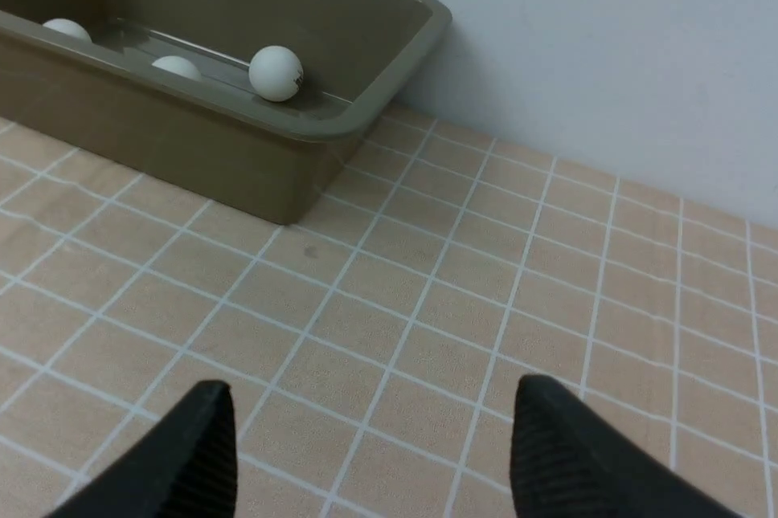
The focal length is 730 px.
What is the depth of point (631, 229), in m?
0.506
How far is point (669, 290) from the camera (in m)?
0.462
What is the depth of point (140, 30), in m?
0.596
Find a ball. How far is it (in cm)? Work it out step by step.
Position in the image: (276, 71)
Edge pixels: (256, 54), (295, 93)
Apparent size = √((295 - 256)² + (93 - 54)²) = 55 px
Real size ≈ 4.0 cm
Depth = focal length · real size / apparent size = 730 · 4.0 / 55 = 53.1 cm
